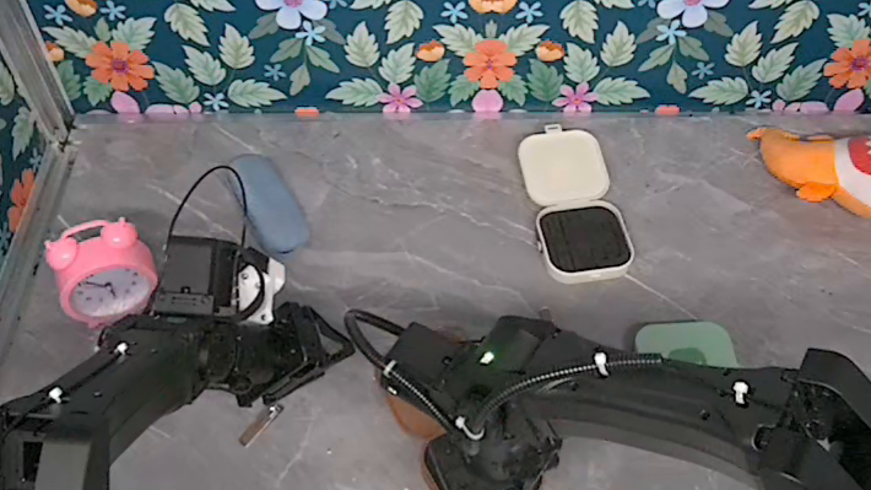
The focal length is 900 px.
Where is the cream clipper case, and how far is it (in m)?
(583, 236), 1.098 m
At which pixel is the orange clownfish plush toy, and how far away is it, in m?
(869, 176), 1.065 m
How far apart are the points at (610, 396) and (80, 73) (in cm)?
91.8
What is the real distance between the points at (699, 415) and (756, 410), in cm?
3.2
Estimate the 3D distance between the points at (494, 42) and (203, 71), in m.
0.392
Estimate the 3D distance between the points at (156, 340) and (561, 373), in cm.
30.0
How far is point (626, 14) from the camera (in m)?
1.141
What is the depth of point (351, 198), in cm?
114.8
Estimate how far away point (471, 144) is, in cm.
120.7
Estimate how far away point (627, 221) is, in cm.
111.7
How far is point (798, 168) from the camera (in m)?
1.129
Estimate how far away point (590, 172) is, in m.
1.155
